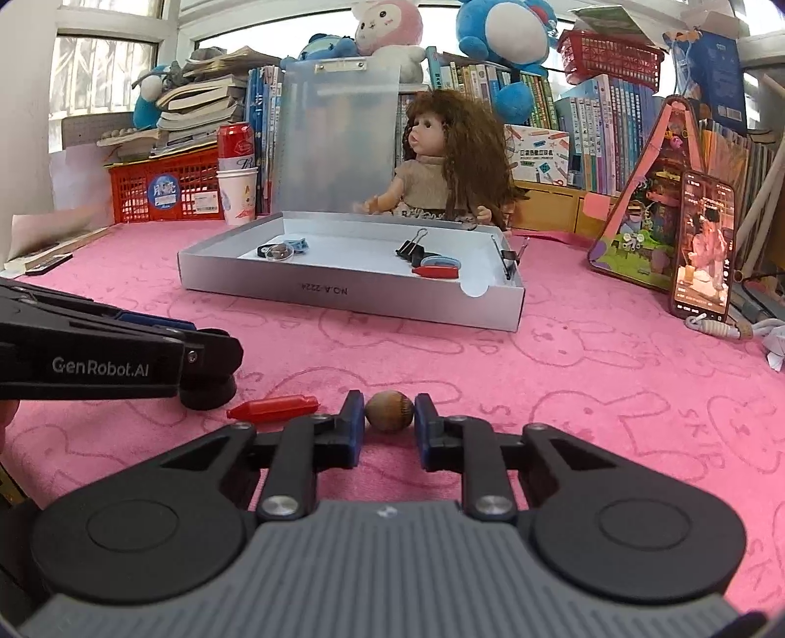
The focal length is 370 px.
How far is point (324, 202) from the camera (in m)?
0.626
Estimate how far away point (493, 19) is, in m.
0.479
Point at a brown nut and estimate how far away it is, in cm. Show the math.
Position in the image: (389, 411)
Edges: (389, 389), (389, 433)
Size in the image = 433 - 389 = 44 px
Actual size: about 1.9 cm
Distance = focal length * actual size / size in the image = 370 * 1.9 / 44 = 16.0 cm
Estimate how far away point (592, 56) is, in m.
0.469
